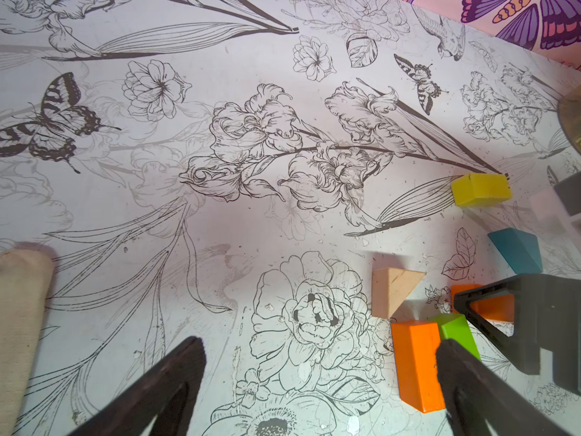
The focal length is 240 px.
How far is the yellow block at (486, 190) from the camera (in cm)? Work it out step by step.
Physical size ≈ 6.8 cm
Edge pixels: (452, 190), (510, 190)
Size in the image = 510 − 452 = 58 px
Depth = focal length × physical size ÷ size in the image = 240 × 6.8 ÷ 58 = 28.1 cm
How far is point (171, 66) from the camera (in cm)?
24.1
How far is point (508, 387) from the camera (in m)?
0.069
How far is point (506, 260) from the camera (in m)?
0.305
